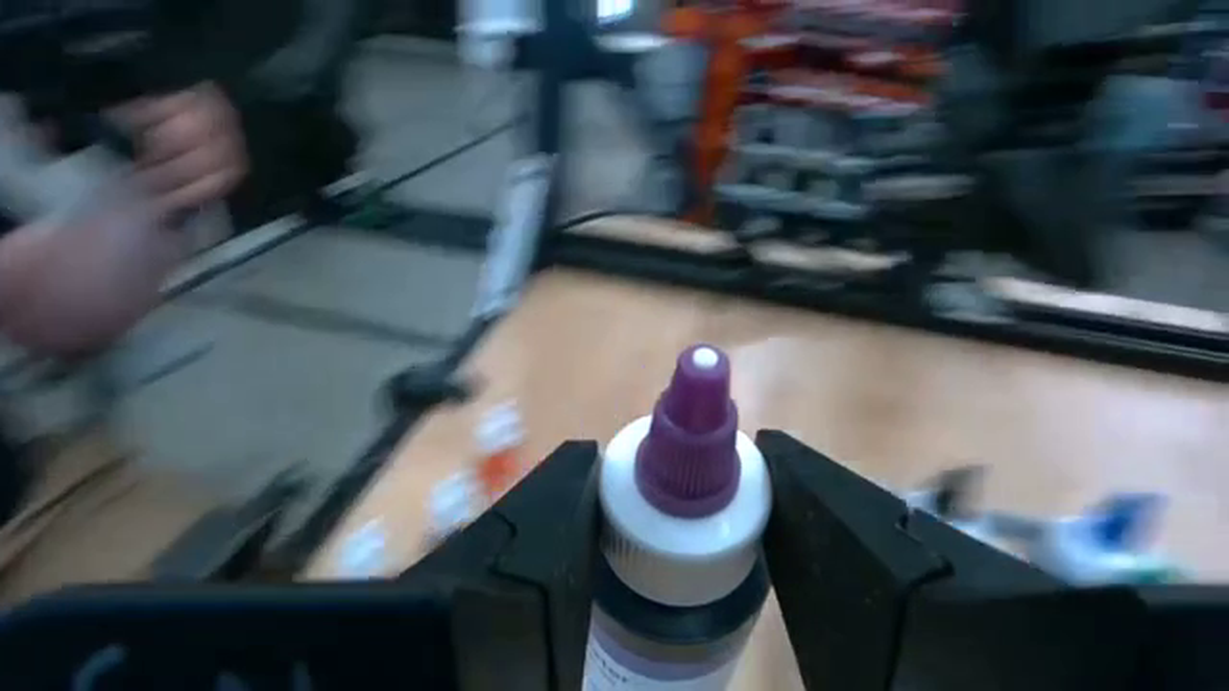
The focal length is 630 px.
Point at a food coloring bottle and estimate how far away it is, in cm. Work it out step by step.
Pixel: (688, 471)
Edges: (604, 514), (763, 526)
Apparent size = √((763 − 604)² + (526 − 514)²) = 159 px
Physical size ≈ 2.3 cm
Depth = focal length × physical size ÷ apparent size = 630 × 2.3 ÷ 159 = 9.1 cm
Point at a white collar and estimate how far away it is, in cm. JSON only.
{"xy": [682, 523], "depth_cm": 9.0}
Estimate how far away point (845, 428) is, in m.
0.439
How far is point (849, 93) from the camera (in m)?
2.016
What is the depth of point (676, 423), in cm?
8.6
